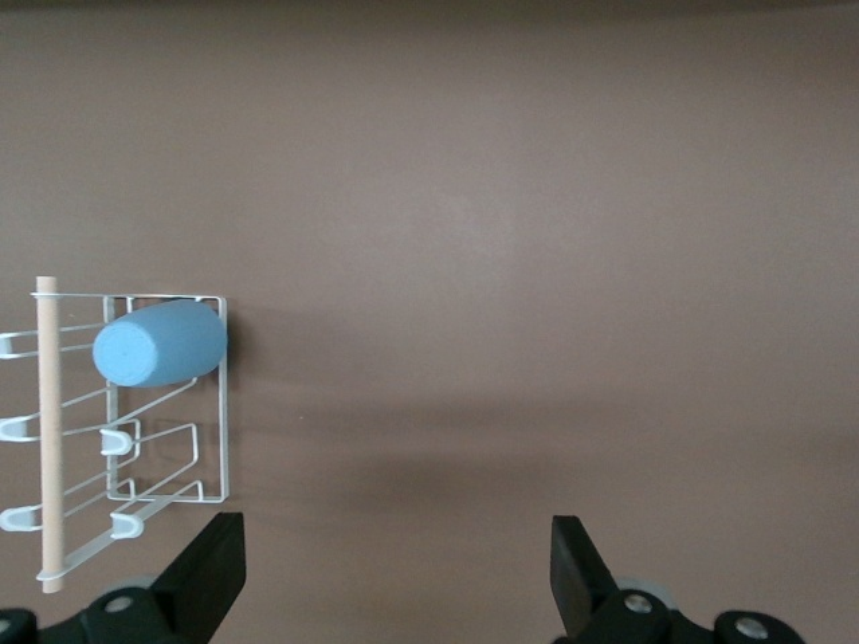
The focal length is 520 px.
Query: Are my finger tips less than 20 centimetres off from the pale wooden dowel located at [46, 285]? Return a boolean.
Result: false
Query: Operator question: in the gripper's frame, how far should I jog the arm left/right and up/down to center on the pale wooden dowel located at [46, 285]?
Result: 29.0 centimetres to the left, 7.4 centimetres up
